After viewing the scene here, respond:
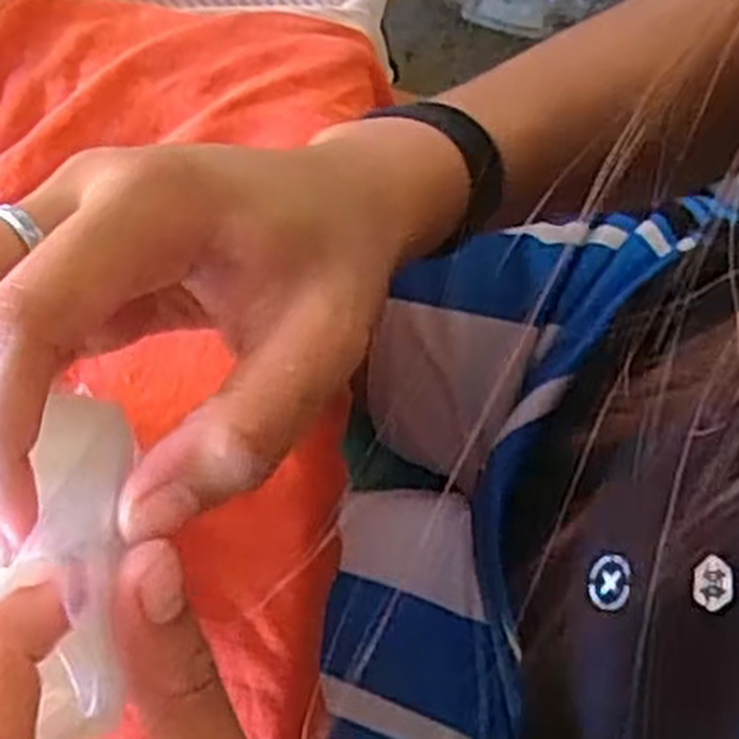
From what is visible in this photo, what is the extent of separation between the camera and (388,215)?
257mm

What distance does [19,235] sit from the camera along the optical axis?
7.92 inches

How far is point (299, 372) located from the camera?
0.206 m

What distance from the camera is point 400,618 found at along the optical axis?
466 mm

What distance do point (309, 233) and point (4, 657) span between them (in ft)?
0.347

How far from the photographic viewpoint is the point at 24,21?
0.329 meters

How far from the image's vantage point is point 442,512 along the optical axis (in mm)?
517

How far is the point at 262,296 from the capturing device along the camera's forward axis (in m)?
0.217

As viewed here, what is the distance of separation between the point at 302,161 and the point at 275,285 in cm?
4.8

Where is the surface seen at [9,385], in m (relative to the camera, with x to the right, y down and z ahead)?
(-0.066, 0.003, 0.180)

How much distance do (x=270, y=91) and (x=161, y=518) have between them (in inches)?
7.60

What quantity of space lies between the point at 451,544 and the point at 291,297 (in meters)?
0.300

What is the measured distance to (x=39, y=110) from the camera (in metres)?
0.327

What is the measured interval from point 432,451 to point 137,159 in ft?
1.183

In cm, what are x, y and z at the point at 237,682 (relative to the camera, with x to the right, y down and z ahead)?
(-3.9, 8.8, 29.6)

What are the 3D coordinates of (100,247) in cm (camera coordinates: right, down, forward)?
(-5.4, -2.4, 19.3)

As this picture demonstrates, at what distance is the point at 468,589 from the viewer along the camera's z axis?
476 millimetres

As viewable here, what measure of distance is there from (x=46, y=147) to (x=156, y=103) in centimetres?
4.2
